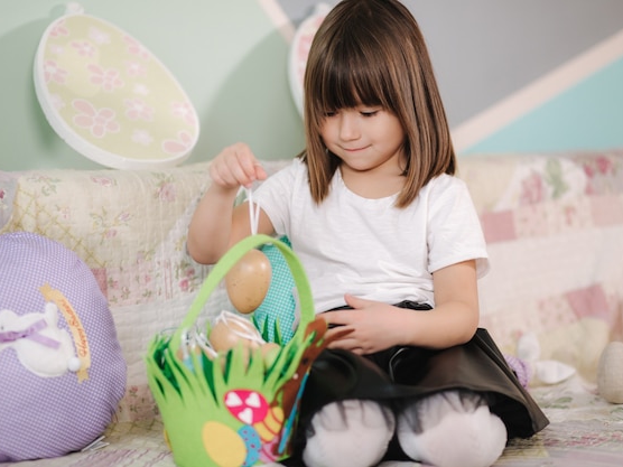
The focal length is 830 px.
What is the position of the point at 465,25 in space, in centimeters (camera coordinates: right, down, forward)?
(38, -52, 205)

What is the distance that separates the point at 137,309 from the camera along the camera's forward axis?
1357 mm

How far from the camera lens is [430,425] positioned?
101 cm

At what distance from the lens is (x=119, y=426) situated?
1.32 meters

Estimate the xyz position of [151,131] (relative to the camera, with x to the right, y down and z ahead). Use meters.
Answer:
(-0.30, -0.19, 1.56)

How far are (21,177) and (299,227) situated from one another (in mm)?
440

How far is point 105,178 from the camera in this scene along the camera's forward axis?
4.42 ft

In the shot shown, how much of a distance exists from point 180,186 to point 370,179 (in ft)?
1.08

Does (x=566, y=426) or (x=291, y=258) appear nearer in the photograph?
(x=291, y=258)

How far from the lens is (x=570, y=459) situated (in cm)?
108

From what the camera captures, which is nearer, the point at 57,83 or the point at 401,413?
the point at 401,413

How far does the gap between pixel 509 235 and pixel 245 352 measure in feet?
3.06

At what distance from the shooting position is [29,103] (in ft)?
4.92

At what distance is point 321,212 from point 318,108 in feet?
0.58

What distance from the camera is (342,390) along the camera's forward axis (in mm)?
1005

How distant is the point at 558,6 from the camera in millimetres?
2161

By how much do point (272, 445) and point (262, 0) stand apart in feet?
3.65

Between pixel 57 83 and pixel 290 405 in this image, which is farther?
pixel 57 83

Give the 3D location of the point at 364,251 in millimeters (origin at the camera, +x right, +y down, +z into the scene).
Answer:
(82, 27, 1270)

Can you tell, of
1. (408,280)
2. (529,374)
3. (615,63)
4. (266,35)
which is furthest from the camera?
(615,63)

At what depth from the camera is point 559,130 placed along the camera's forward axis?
218cm

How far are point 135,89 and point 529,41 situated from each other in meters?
1.08

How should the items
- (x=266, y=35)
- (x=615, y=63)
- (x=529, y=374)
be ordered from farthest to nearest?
(x=615, y=63) → (x=266, y=35) → (x=529, y=374)
